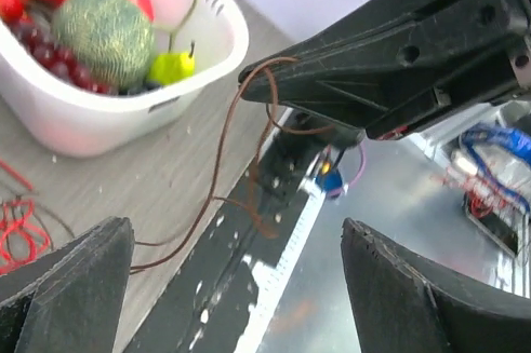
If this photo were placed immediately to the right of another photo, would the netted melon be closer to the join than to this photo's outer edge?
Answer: Yes.
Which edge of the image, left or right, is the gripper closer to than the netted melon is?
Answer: Right.
